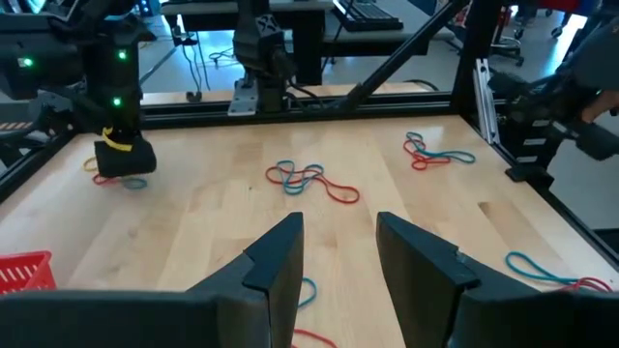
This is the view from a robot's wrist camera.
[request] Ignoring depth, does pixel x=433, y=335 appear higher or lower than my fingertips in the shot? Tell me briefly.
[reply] Pixel x=433, y=335 is lower in the shot.
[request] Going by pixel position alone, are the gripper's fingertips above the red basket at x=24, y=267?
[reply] Yes.
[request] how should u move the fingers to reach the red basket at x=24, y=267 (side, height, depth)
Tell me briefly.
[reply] 26.9 centimetres left, 11.6 centimetres down and 13.7 centimetres forward in the gripper frame.
